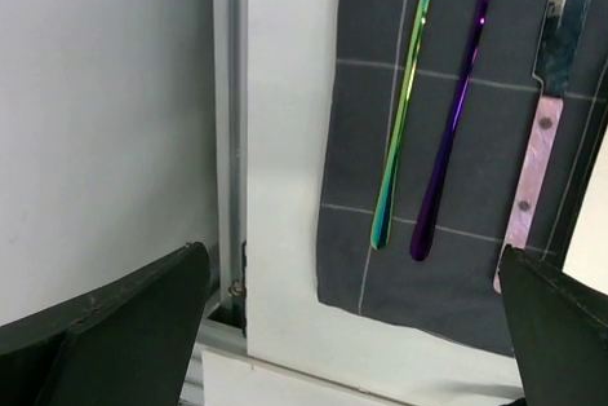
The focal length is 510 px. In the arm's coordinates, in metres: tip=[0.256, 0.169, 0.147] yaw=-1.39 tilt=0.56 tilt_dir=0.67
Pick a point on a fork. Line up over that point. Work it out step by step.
Fork: at (403, 91)
Where the gripper would land: (434, 135)
Gap right in the image: about -0.016 m
Gap up in the image: about 0.023 m
Image right, in the arm's axes = (cos(yaw), sin(yaw)) = (cos(-1.39), sin(-1.39)) = (0.180, -0.984)
Image up, in the arm's axes = (-sin(yaw), cos(yaw)) = (0.984, 0.180)
Move = gap right * image right + gap up * image up = -0.016 * (0.180, -0.984) + 0.023 * (0.984, 0.180) = (0.020, 0.020) m
Goal = tip + move = (0.256, 0.169) + (0.020, 0.020) = (0.276, 0.189) m
Distance to move = sqrt(0.020^2 + 0.020^2) = 0.028 m
Already lined up (within 0.02 m)? 0.028 >= 0.02, so no
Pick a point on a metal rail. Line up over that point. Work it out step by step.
Metal rail: at (226, 78)
Where the gripper would land: (434, 135)
Gap right in the image: about -0.147 m
Gap up in the image: about 0.019 m
Image right, in the arm's axes = (cos(yaw), sin(yaw)) = (cos(-1.39), sin(-1.39)) = (0.180, -0.984)
Image up, in the arm's axes = (-sin(yaw), cos(yaw)) = (0.984, 0.180)
Move = gap right * image right + gap up * image up = -0.147 * (0.180, -0.984) + 0.019 * (0.984, 0.180) = (-0.008, 0.148) m
Goal = tip + move = (0.256, 0.169) + (-0.008, 0.148) = (0.248, 0.317) m
Distance to move = sqrt((-0.008)^2 + 0.148^2) = 0.148 m
Already lined up (within 0.02 m)? 0.148 >= 0.02, so no
